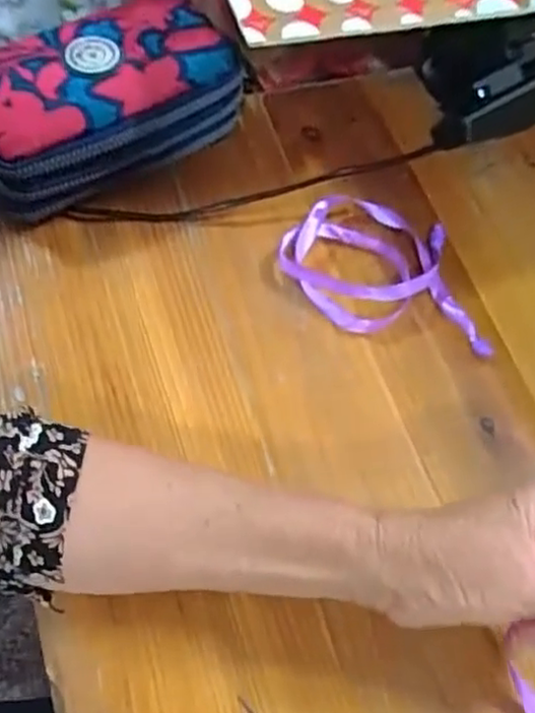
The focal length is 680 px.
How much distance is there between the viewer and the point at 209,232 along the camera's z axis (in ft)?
1.552

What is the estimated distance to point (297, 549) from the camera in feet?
0.952

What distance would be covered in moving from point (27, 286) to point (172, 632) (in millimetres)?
239

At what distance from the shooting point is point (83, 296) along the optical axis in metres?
0.432

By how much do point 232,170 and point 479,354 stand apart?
21.8cm

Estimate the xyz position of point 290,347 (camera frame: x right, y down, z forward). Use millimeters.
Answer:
(12, 1, 426)

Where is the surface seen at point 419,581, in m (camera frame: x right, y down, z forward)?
(0.062, 0.094, 0.269)

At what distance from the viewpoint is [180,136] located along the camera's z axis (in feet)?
1.562

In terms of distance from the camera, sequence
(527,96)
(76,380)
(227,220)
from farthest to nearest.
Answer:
(527,96) > (227,220) > (76,380)

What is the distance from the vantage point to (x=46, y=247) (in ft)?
1.488

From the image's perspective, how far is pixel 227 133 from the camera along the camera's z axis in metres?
0.507

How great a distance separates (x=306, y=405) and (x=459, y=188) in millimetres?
206

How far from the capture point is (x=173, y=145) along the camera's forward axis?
478 mm

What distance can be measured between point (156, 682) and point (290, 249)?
0.274 m

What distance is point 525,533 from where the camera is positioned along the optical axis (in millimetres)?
264

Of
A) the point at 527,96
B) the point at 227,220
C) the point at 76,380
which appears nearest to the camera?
the point at 76,380

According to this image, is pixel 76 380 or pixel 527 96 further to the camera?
pixel 527 96

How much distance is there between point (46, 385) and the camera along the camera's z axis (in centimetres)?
40.3

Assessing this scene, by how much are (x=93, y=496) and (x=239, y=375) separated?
0.467 feet

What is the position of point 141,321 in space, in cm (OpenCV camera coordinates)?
(-7.9, -1.6, 42.4)

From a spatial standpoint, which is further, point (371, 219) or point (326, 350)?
point (371, 219)

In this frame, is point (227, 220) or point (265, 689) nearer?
point (265, 689)

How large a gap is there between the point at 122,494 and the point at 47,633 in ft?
0.291
